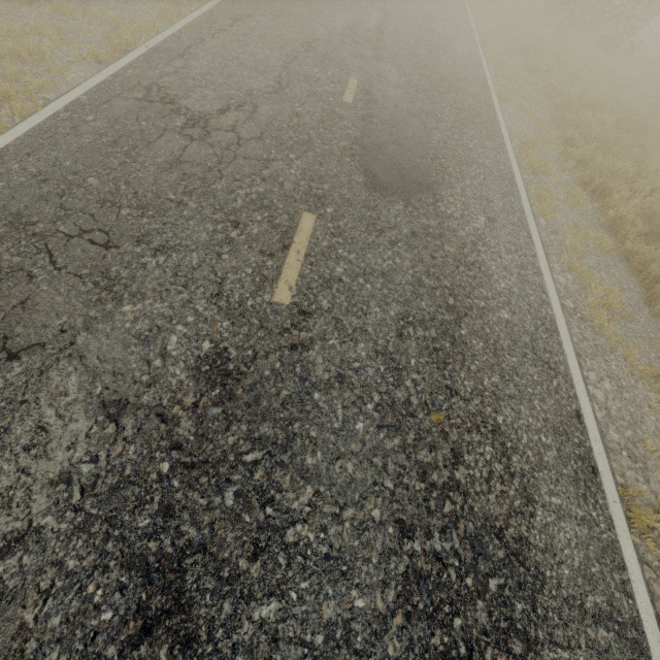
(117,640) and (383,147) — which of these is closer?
(117,640)

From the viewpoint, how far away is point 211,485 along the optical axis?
7.77 ft

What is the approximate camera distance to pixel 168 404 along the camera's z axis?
2598mm

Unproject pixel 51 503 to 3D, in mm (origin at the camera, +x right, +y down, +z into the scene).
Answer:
(-1790, 1115, 2117)

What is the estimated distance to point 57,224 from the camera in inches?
131

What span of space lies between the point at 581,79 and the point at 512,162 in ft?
30.3

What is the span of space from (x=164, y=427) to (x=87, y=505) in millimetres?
630

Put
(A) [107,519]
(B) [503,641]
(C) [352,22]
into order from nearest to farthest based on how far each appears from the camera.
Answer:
(A) [107,519]
(B) [503,641]
(C) [352,22]

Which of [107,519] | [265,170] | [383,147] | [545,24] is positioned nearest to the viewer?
[107,519]

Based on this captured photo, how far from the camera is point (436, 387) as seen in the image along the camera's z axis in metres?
3.31

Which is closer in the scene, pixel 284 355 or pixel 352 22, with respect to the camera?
pixel 284 355

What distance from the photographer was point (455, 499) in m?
2.76

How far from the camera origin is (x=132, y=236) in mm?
3414

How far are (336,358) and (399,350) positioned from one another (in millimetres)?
703

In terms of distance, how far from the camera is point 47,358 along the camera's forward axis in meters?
2.59

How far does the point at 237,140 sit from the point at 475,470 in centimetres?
509

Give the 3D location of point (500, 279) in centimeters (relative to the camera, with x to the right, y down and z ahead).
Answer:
(235, -69, 454)

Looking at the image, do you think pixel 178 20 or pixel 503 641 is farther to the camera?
pixel 178 20

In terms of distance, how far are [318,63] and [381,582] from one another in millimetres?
8661

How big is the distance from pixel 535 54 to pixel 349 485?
51.3 ft

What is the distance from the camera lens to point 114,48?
5.78 m

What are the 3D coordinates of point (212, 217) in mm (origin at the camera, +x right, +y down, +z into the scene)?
(-1352, -1305, 3812)

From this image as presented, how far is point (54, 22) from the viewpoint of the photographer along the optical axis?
18.6 ft
